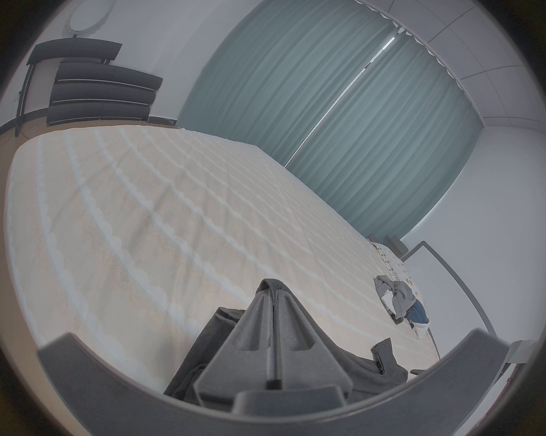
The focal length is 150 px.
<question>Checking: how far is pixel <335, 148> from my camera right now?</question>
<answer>Depth: 1337 millimetres.</answer>
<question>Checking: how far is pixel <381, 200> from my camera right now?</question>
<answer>Depth: 1411 millimetres.</answer>
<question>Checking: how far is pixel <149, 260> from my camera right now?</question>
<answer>Depth: 148 millimetres.</answer>
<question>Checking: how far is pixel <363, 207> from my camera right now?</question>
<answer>Depth: 1493 millimetres.</answer>
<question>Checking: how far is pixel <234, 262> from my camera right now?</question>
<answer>Depth: 235 millimetres.</answer>
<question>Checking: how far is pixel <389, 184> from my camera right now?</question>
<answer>Depth: 1320 millimetres.</answer>
